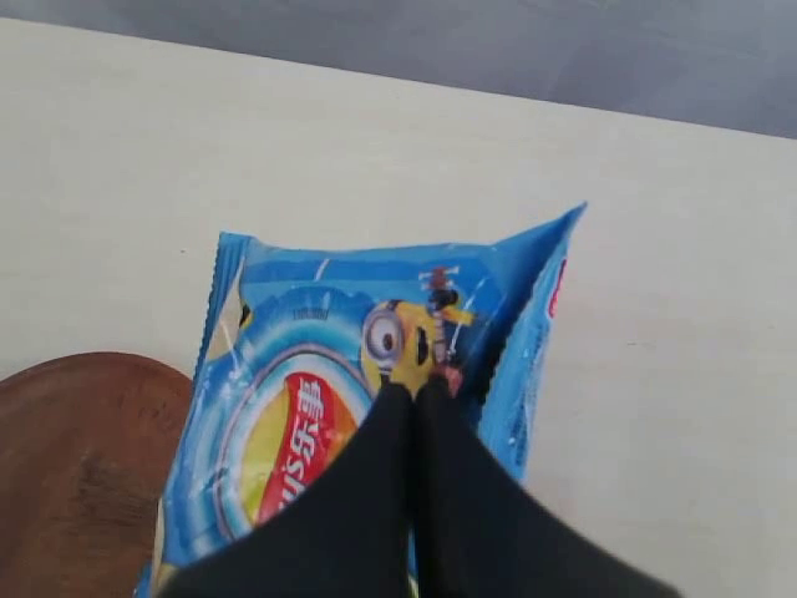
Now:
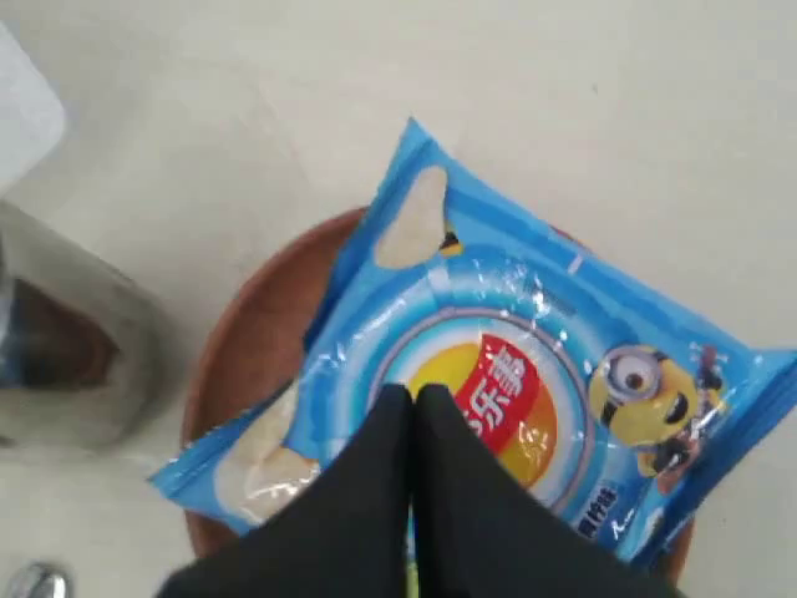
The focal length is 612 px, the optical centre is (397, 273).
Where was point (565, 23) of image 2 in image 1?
[161, 210]
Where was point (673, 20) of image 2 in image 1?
[228, 202]
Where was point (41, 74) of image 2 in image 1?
out of view
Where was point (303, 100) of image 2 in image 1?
out of view
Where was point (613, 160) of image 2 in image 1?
[192, 292]
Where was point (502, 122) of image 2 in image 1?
[119, 278]
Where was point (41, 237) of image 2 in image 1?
out of view
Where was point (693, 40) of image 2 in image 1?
[240, 213]
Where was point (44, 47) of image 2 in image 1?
out of view
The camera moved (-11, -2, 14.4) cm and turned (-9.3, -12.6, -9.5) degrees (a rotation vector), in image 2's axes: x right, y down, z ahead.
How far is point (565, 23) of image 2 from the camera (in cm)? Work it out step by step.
In image 1: (161, 210)
Lens distortion: small
Without the rotation = (161, 210) rotated by (9.3, 12.6, 9.5) degrees = (321, 87)
Parallax in x = 321 − 565 = -244 px
Pixels from centre = 321 − 397 = -76 px
Depth = (focal length × move right − pixels from centre × move ahead) ÷ parallax = (612 × (-11) − (-76) × 14.4) ÷ (-244) = (-6732 − (-1094.4)) ÷ (-244) = -5637.6 ÷ (-244) = 23.1 cm
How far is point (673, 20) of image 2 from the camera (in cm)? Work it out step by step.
In image 1: (228, 202)
Lens distortion: small
Without the rotation = (228, 202) rotated by (9.3, 12.6, 9.5) degrees = (385, 86)
Parallax in x = 385 − 673 = -288 px
Pixels from centre = 385 − 397 = -12 px
Depth = (focal length × move right − pixels from centre × move ahead) ÷ parallax = (612 × (-11) − (-12) × 14.4) ÷ (-288) = (-6732 − (-172.8)) ÷ (-288) = -6559.2 ÷ (-288) = 22.8 cm
